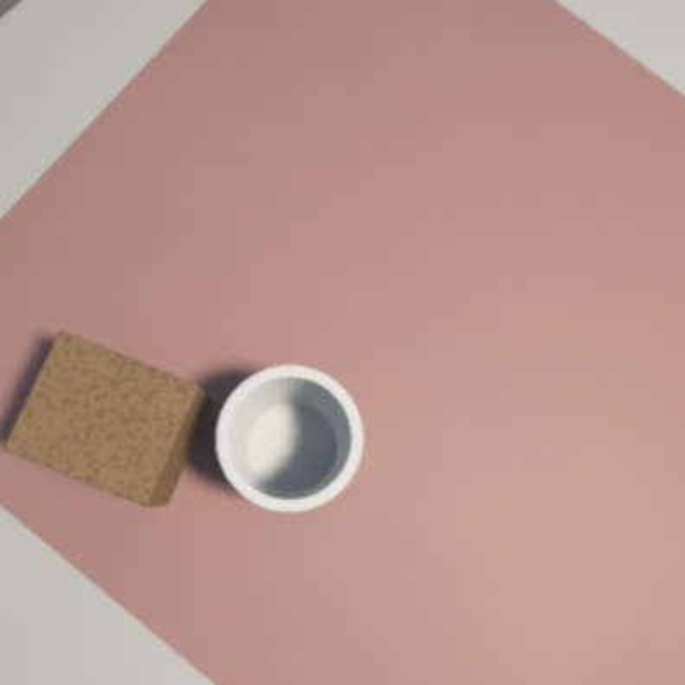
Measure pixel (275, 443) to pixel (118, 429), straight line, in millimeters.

74

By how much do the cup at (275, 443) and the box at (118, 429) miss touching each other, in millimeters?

14

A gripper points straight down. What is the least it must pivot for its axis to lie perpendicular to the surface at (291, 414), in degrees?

1

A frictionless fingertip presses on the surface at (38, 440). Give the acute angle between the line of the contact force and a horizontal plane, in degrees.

90

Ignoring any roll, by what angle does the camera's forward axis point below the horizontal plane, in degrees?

77

